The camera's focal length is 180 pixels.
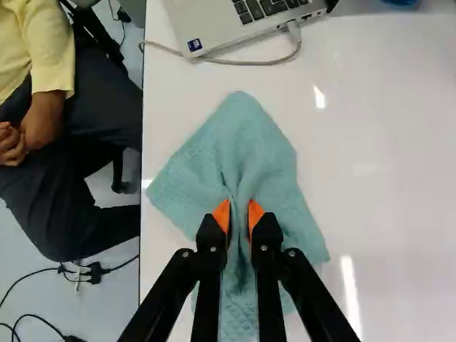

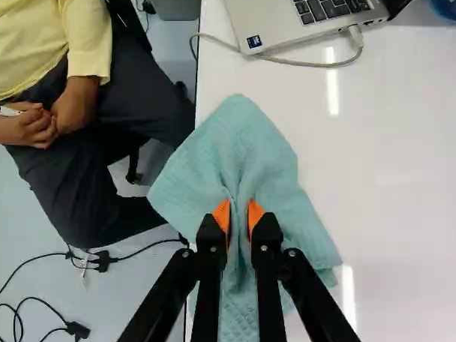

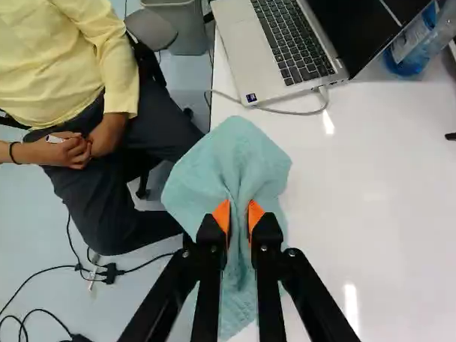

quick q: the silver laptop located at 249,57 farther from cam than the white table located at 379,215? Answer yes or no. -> Yes.
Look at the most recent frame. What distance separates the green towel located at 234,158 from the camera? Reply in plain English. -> The camera is separated from the green towel located at 234,158 by 18.9 centimetres.
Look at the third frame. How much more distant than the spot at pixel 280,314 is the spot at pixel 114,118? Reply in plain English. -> Along the optical axis, the spot at pixel 114,118 is offset behind the spot at pixel 280,314 by 45.3 centimetres.
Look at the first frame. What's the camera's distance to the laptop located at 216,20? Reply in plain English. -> The range from the camera to the laptop located at 216,20 is 26.6 centimetres.
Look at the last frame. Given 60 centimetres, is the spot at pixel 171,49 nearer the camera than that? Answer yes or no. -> No.
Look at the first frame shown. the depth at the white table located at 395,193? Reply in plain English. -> Along the camera's viewing axis, the white table located at 395,193 is 20.3 centimetres out.
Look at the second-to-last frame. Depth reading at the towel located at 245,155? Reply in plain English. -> Measured from the camera, the towel located at 245,155 is 20.1 centimetres away.
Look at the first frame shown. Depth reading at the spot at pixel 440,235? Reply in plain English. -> The photo places the spot at pixel 440,235 at a depth of 18.7 centimetres.
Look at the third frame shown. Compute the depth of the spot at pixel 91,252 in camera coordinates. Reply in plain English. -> From the lens, the spot at pixel 91,252 is about 108.8 centimetres away.
